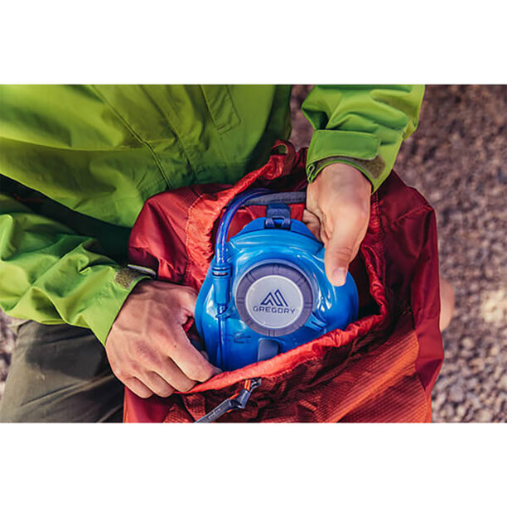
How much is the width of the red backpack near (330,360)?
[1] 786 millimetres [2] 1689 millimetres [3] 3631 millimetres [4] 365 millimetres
4
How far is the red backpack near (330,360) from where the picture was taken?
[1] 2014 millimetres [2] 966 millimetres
2
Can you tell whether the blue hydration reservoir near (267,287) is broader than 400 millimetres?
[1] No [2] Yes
1
